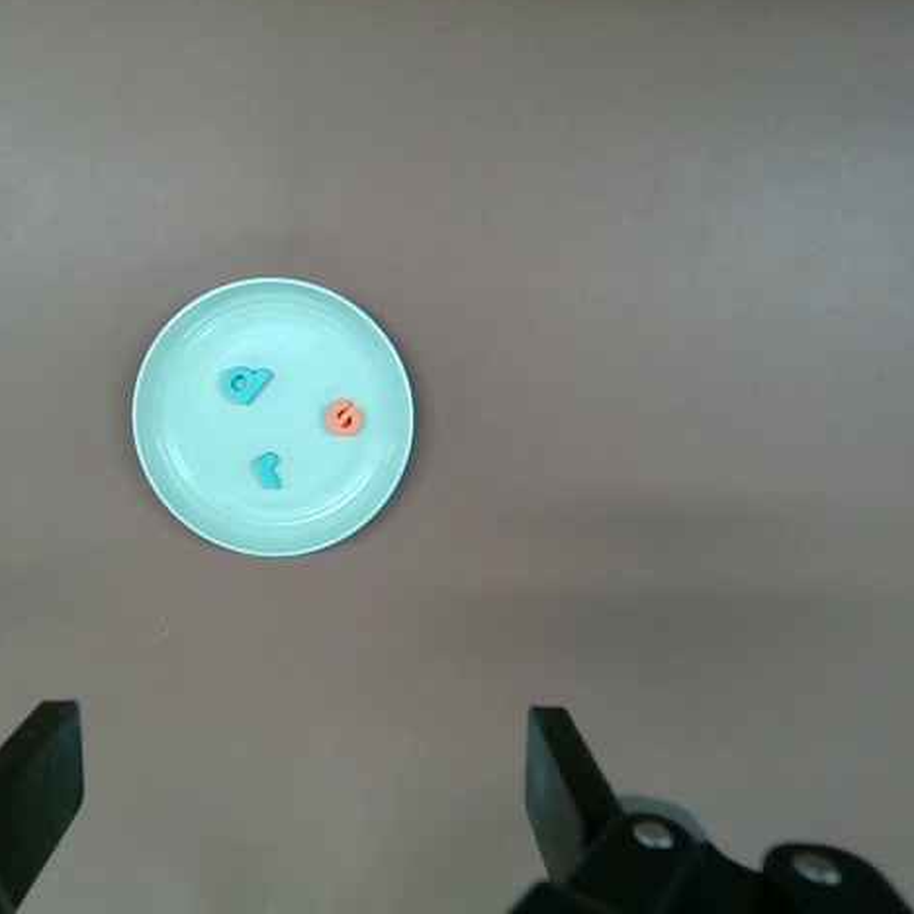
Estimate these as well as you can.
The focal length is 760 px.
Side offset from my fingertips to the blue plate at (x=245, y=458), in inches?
Close to 2.8in to the left.
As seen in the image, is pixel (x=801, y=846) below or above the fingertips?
In the image, pixel (x=801, y=846) is below the fingertips.
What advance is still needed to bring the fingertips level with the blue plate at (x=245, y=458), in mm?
399mm in the pointing direction.
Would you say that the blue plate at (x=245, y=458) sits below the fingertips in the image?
No.
